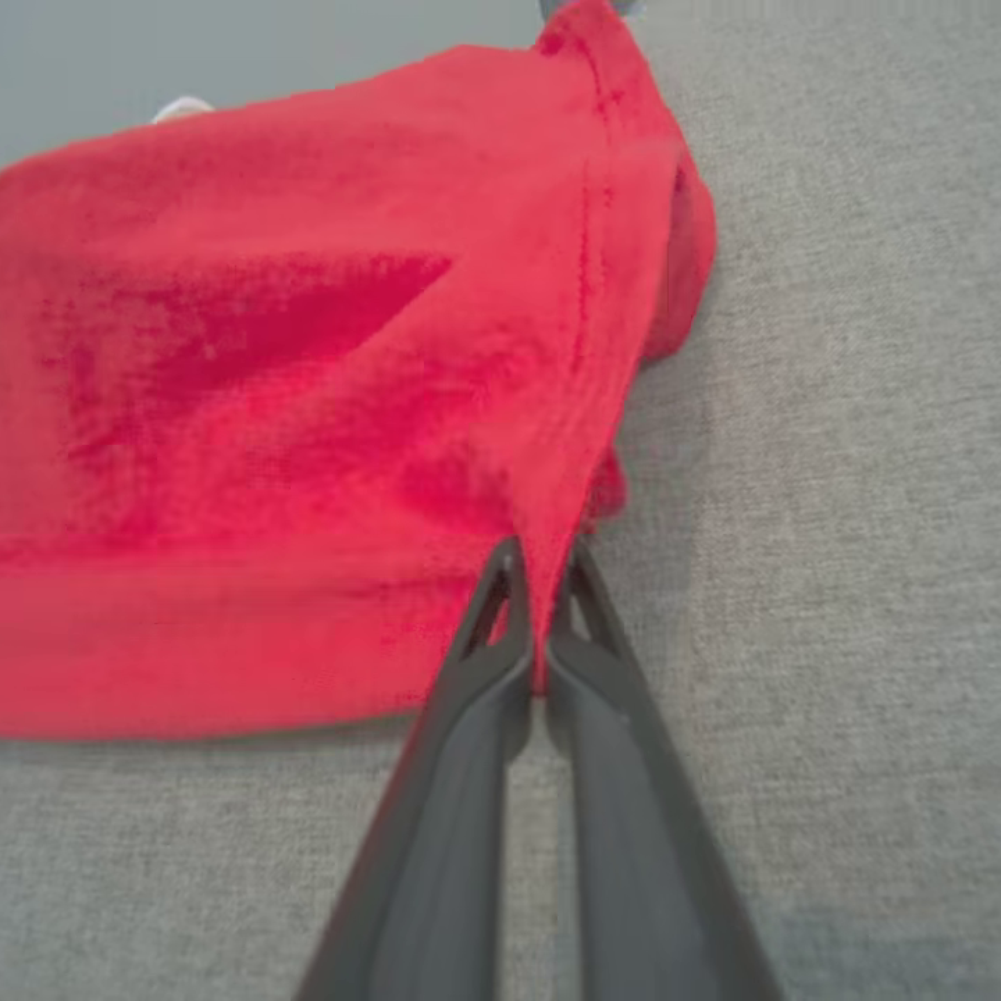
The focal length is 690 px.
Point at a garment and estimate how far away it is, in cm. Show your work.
Pixel: (250, 460)
Opposite edges: (66, 148), (228, 734)
Size in pixels = √((228 − 66)² + (734 − 148)²) = 608 px
True size ≈ 12.0 cm
Distance from the camera = focal length × true size ÷ size in pixels = 690 × 12.0 ÷ 608 = 13.6 cm
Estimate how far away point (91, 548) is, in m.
0.154
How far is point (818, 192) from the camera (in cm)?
17.7
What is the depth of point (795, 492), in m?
0.136
